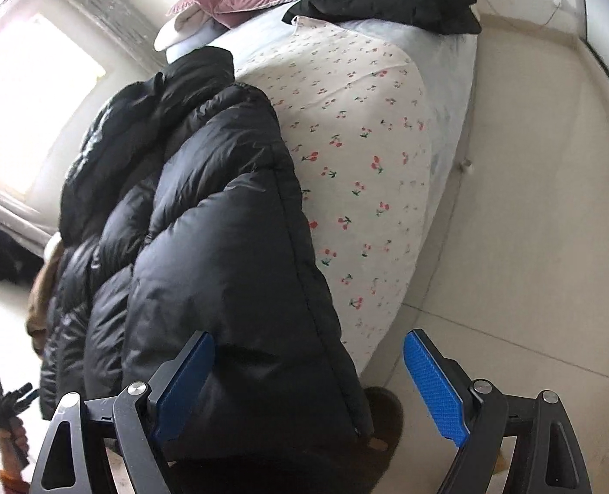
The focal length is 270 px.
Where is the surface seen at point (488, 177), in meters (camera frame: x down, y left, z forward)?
(-0.184, -0.468, 0.549)

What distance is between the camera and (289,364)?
106 millimetres

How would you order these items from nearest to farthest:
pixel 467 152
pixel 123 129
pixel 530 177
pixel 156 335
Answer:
pixel 156 335 < pixel 123 129 < pixel 530 177 < pixel 467 152

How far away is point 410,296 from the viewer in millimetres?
538

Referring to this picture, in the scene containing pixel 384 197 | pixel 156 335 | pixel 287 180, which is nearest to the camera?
pixel 156 335

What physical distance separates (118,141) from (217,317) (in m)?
0.389

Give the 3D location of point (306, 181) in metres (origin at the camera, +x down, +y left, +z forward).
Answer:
(-0.060, -0.002, 0.242)

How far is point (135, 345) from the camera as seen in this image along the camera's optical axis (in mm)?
130

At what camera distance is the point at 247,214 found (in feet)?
0.497

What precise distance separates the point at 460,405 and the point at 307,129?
0.933 feet

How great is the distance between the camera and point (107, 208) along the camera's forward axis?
0.372 meters

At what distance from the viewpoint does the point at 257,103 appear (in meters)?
0.253

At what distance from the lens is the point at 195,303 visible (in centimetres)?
12.4

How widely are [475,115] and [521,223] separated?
400 mm

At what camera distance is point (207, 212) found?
0.158 metres

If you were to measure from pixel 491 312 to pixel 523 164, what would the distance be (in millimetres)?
420

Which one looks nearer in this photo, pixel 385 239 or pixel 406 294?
pixel 385 239

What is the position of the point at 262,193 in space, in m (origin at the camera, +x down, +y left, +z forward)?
(-0.033, 0.026, 0.163)

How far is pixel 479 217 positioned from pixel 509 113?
0.436 meters

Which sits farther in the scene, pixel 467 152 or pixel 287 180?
pixel 467 152

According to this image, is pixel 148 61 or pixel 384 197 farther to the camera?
pixel 148 61

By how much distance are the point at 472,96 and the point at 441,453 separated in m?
1.021

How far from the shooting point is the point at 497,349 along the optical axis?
39.8cm
